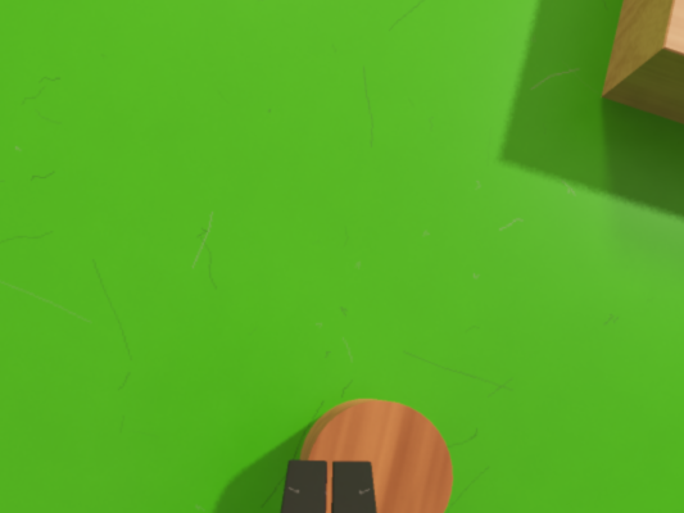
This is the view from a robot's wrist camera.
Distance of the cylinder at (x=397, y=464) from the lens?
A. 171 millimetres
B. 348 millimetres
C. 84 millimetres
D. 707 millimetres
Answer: A
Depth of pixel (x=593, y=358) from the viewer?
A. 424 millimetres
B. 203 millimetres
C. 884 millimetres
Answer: B
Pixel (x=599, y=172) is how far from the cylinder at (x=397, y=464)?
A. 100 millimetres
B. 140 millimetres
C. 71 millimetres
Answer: A
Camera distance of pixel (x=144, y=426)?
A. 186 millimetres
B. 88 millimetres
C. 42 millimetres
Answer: A
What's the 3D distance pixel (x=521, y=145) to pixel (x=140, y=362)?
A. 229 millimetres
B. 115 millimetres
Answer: B
